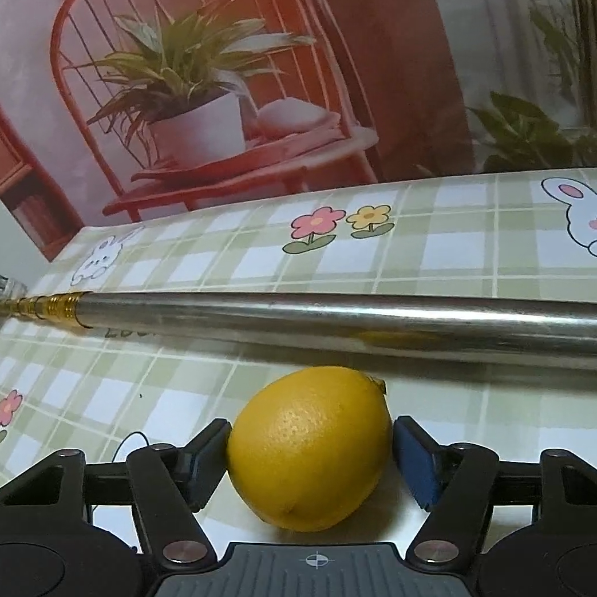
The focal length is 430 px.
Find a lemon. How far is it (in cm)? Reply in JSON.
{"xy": [310, 444], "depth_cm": 12.0}
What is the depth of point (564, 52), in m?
0.316
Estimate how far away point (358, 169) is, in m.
0.507
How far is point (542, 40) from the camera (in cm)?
31.5
